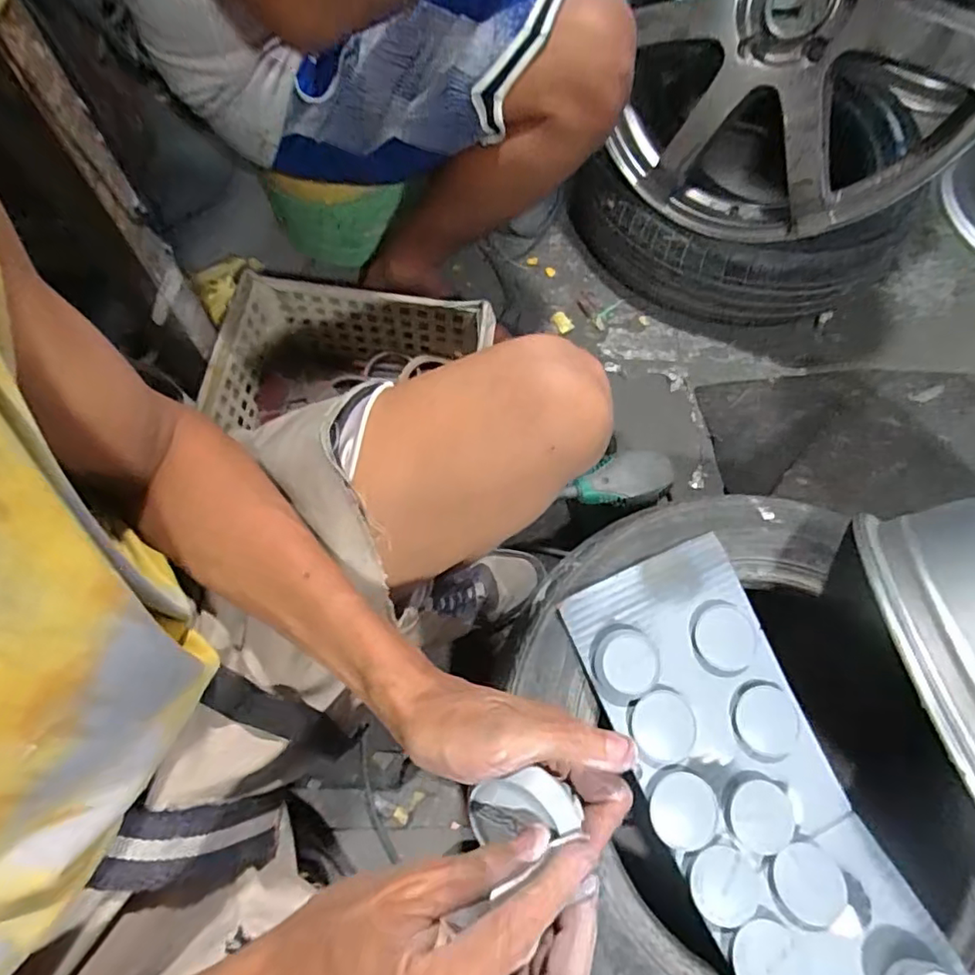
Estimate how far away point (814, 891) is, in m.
0.494
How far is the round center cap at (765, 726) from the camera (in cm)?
55.0
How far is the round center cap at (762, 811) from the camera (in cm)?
51.9
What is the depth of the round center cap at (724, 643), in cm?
56.3
